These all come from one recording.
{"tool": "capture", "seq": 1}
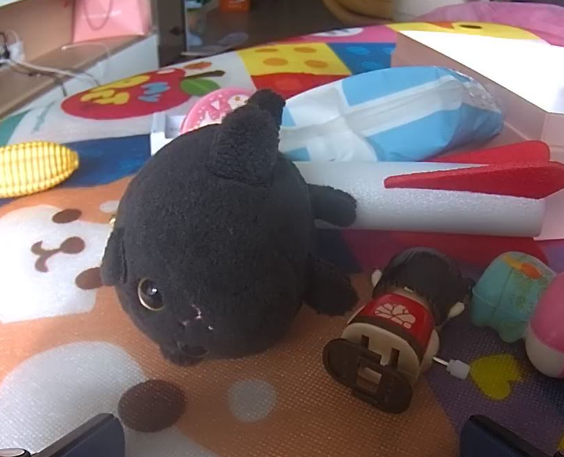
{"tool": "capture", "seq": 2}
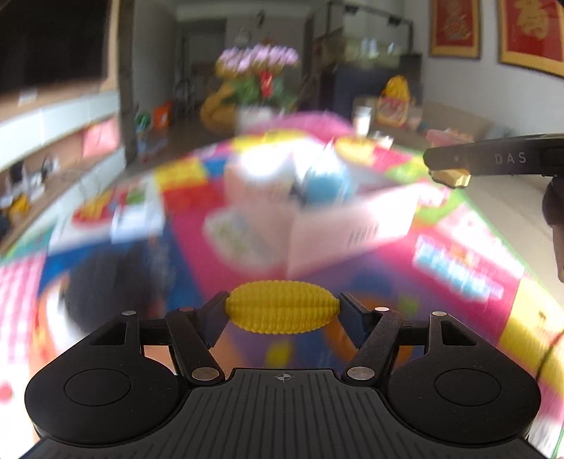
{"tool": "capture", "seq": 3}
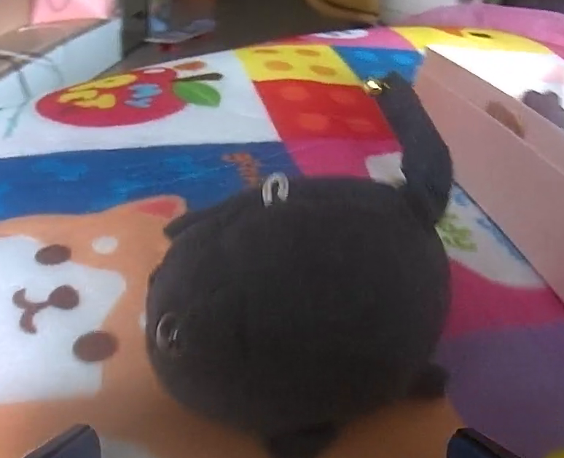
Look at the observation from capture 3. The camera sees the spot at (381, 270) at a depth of 13.8 cm.
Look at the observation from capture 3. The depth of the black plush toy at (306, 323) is 13.5 cm.
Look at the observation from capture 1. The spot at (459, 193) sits 19.3 cm from the camera.
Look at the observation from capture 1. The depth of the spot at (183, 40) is 264.8 cm.
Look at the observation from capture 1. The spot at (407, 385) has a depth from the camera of 14.8 cm.
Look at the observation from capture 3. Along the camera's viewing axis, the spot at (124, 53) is 230.4 cm out.
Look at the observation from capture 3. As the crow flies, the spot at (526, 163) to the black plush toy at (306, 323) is 17.0 cm.
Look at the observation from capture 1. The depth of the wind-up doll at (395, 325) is 15.3 cm.
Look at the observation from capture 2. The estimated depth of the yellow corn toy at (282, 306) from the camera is 12.7 cm.
